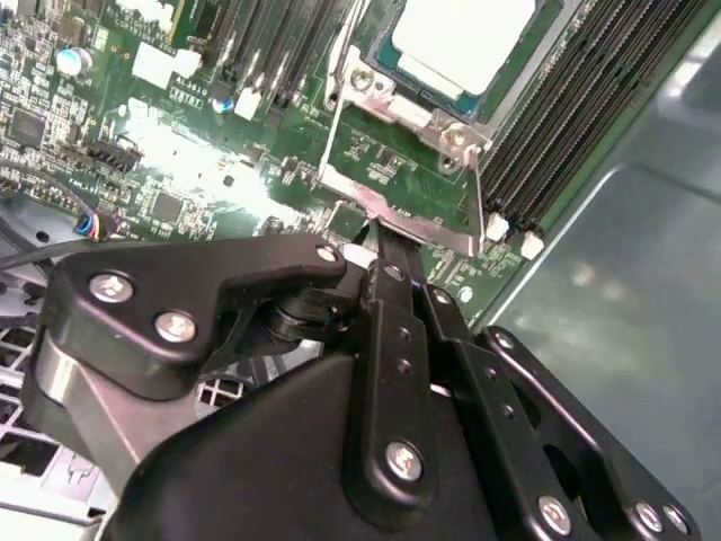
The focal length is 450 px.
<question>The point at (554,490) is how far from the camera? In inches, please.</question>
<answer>2.8 inches</answer>
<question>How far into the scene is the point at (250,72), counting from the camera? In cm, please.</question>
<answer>16.7 centimetres</answer>
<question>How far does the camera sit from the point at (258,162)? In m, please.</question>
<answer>0.189 metres</answer>
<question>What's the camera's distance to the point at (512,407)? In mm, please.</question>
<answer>87 millimetres</answer>
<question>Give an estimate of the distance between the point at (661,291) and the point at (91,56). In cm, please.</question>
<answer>22.3 centimetres</answer>
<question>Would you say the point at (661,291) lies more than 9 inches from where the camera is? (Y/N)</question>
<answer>N</answer>
